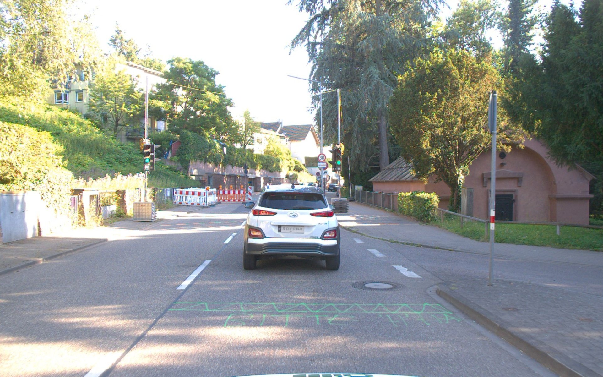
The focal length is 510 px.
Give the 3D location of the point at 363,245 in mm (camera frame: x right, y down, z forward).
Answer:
(1573, 1573, 14015)

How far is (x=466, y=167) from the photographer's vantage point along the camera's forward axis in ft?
72.3

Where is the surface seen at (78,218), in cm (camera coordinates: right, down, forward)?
(-821, 113, 1824)

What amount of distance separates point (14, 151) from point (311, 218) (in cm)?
949

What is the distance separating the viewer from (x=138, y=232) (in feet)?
58.7

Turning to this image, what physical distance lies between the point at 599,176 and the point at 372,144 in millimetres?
31477

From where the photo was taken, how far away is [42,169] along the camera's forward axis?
1508 cm

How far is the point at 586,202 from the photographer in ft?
85.0

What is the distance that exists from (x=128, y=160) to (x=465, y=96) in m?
32.7

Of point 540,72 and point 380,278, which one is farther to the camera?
point 540,72

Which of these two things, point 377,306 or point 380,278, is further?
point 380,278

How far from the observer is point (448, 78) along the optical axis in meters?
21.0

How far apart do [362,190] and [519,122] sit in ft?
70.9

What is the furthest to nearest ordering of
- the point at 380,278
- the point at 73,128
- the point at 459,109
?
the point at 73,128 > the point at 459,109 > the point at 380,278

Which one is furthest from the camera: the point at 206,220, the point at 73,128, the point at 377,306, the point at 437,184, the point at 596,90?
the point at 73,128

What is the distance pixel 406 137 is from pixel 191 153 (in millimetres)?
33834

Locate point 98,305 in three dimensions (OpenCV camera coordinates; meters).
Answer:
(-2.83, 1.55, 6.89)

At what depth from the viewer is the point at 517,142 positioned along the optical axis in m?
21.9

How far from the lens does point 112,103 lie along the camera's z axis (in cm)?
5431

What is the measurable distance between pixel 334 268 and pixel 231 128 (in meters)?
63.2

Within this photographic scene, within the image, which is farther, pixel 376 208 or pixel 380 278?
pixel 376 208

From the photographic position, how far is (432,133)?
20.9 m

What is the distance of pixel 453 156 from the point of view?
69.1 ft
